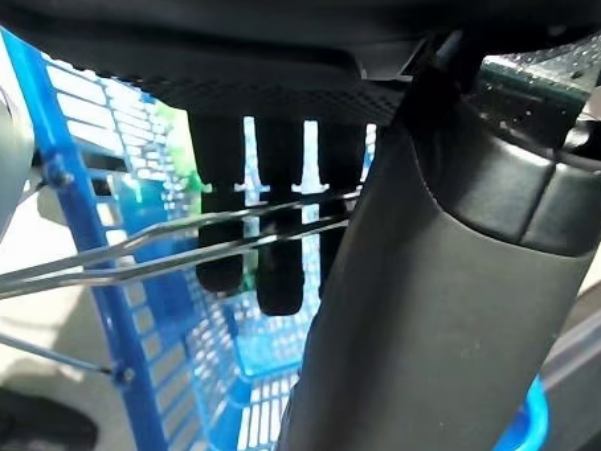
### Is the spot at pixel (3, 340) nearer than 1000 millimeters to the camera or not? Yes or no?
Yes

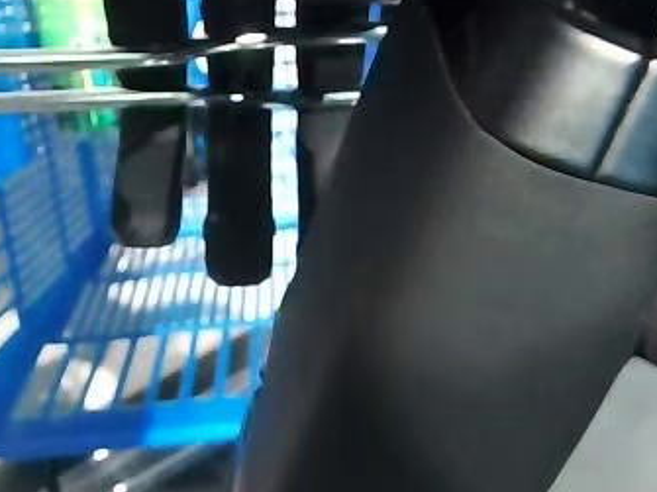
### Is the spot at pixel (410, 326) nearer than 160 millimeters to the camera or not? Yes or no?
Yes

